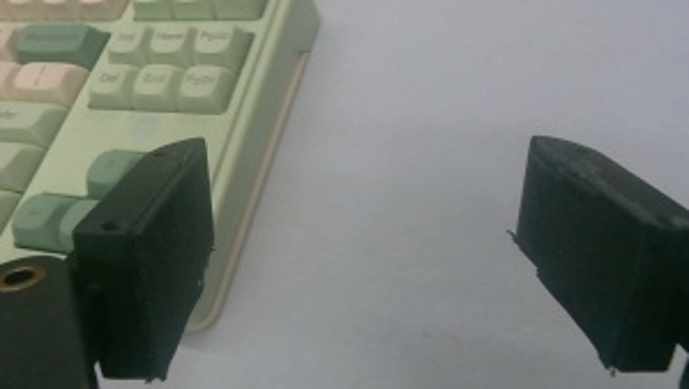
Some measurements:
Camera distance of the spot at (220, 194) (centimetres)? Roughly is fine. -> Its depth is about 16 centimetres.
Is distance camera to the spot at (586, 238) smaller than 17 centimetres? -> yes
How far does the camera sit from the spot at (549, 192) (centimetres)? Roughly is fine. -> 9 centimetres or so.
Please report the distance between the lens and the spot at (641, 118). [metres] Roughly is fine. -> That's 0.18 metres.
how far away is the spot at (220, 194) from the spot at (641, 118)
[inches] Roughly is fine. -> Looks like 6 inches.
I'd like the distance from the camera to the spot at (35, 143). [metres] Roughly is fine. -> That's 0.18 metres.
